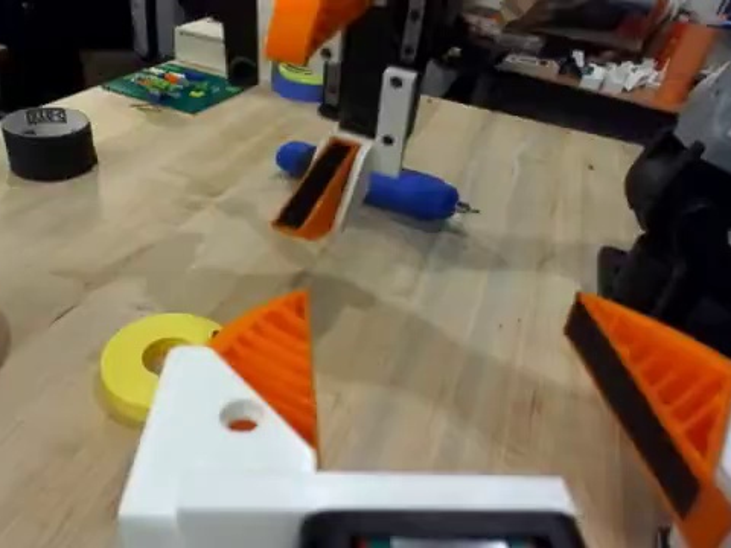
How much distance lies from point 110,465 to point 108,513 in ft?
0.10

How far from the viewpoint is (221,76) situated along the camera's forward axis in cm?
88.4

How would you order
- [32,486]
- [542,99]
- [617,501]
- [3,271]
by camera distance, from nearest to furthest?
[32,486]
[617,501]
[3,271]
[542,99]

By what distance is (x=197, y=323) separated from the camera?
38.9 cm

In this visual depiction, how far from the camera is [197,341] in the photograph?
37.4 centimetres

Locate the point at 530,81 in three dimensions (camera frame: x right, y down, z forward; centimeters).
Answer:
(53.1, -62.5, 186.8)

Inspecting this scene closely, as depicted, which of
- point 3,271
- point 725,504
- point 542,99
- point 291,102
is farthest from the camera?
point 542,99

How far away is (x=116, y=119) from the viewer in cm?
70.0

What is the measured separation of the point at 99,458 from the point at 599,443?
1.047ft

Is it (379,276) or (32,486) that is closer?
(32,486)

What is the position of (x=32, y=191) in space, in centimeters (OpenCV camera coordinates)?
(-33.2, -8.3, 52.6)

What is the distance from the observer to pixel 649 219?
41.5 centimetres

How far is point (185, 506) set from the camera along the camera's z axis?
4.07 inches

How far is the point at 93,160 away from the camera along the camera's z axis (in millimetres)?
585

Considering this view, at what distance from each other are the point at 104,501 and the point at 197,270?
0.723ft

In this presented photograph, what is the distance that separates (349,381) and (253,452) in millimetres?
275

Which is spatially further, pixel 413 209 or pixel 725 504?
pixel 413 209

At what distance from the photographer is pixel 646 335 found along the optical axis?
0.625 ft

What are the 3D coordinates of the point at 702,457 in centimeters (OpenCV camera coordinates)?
(8.7, 4.7, 15.2)

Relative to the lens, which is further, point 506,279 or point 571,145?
point 571,145

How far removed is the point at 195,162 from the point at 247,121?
6.08 inches

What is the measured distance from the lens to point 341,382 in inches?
15.32

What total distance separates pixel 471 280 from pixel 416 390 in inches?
6.33
